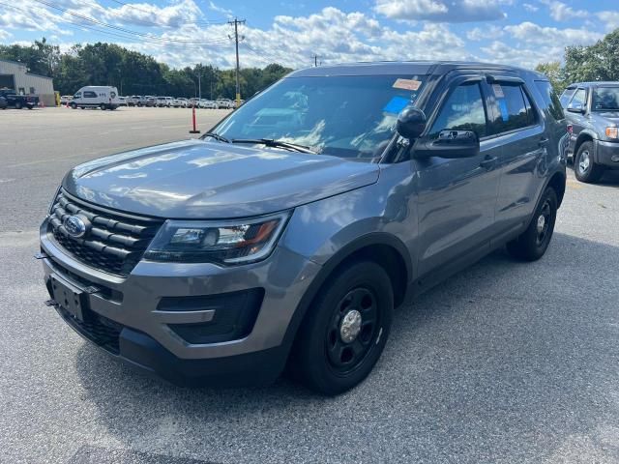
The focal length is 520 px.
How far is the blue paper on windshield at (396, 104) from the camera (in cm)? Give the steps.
Edge pixels: (386, 113), (404, 97)
True span ≈ 15.4 cm
Span in the image = √((404 - 386)² + (113 - 97)²) = 24 px
Distance = focal length · true span / span in the image = 520 · 15.4 / 24 = 333.7 cm
